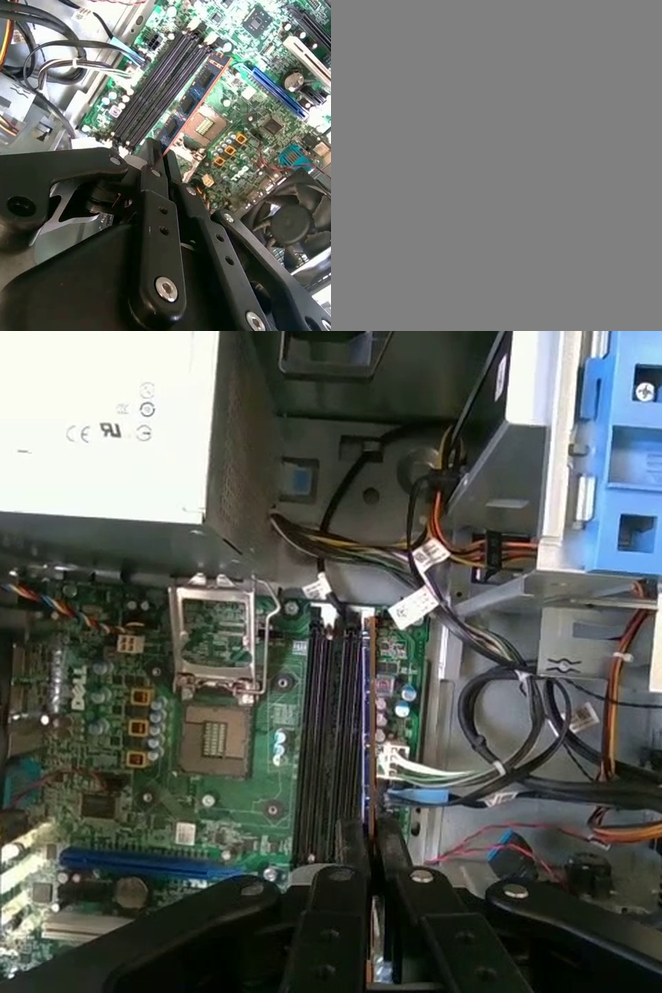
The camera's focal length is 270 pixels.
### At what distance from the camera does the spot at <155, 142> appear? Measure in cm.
15.2

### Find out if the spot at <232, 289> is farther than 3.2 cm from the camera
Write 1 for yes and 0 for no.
1

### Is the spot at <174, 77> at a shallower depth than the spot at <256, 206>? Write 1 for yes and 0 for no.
1

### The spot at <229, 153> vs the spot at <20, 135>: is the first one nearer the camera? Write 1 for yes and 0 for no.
0

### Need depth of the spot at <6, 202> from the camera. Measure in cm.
6.5

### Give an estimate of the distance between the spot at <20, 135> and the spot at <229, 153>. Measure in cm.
23.1

